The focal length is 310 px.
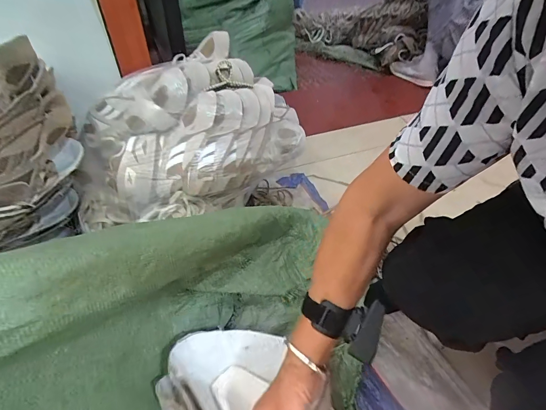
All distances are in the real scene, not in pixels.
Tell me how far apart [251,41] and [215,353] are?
131.8 centimetres

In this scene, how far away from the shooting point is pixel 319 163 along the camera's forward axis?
3.304ft

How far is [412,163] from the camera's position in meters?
0.27

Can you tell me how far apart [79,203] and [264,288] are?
1.363 feet

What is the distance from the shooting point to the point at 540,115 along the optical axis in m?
0.19

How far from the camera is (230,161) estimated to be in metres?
0.61

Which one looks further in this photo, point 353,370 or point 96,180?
point 96,180

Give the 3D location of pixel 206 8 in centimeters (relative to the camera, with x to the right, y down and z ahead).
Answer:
(-30.2, -88.8, 138.1)

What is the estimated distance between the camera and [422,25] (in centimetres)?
151.8

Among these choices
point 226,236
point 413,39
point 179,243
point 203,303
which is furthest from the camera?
point 413,39

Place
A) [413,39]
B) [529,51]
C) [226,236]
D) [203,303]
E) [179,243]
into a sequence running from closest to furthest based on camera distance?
[529,51] → [179,243] → [226,236] → [203,303] → [413,39]

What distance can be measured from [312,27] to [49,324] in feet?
7.16

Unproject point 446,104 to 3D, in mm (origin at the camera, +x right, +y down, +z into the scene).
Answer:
(133, -77, 234)

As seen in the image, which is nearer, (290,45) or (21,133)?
(21,133)

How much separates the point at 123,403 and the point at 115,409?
1.1 centimetres

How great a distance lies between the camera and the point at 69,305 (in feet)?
1.11

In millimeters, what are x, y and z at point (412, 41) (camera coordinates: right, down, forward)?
(698, -817, 1531)

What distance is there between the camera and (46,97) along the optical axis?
52.5 centimetres

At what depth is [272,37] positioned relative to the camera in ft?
4.68

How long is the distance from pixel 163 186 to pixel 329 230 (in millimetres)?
354

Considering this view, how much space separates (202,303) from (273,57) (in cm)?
126.0

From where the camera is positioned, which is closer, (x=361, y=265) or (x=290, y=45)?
(x=361, y=265)

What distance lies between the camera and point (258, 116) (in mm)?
637
